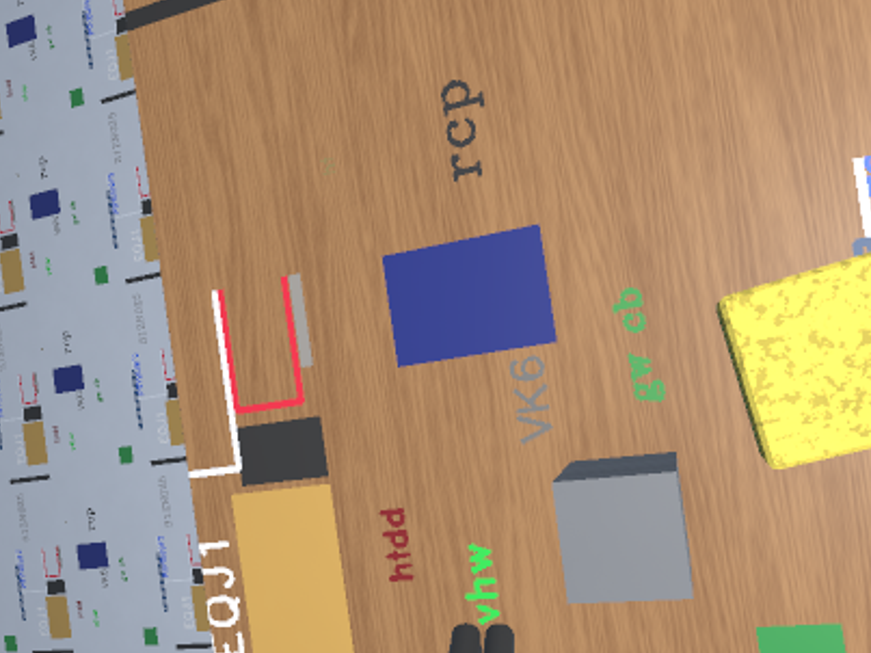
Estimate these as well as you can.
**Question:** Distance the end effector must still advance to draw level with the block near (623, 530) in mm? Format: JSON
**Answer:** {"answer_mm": 93}

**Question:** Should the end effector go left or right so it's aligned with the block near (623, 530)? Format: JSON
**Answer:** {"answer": "right"}

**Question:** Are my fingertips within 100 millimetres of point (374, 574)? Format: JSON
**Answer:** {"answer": false}

